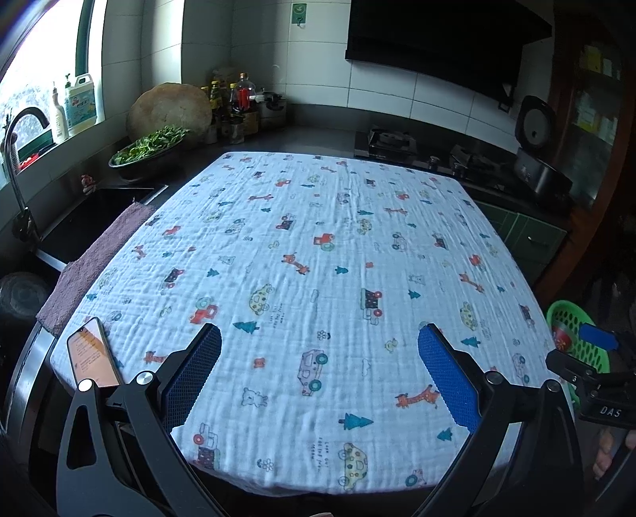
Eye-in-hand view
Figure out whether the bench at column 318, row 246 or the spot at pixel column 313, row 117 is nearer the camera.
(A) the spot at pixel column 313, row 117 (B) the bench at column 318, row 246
(B)
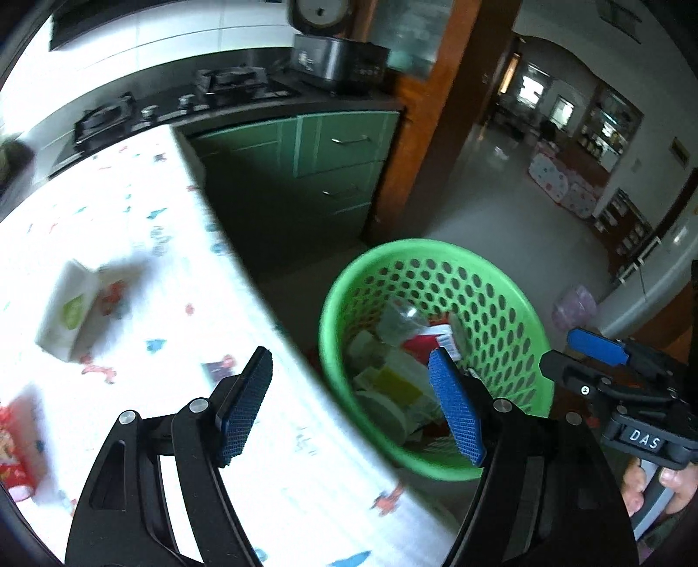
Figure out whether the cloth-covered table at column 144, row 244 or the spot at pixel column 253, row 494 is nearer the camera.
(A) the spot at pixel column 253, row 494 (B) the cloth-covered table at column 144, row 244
(A)
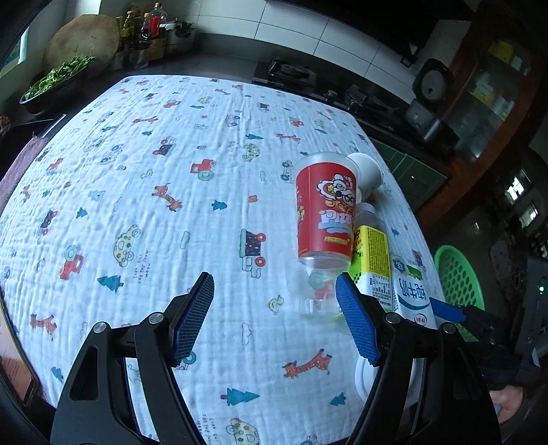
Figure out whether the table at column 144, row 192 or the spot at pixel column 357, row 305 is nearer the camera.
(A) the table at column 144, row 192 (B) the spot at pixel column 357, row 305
(B)
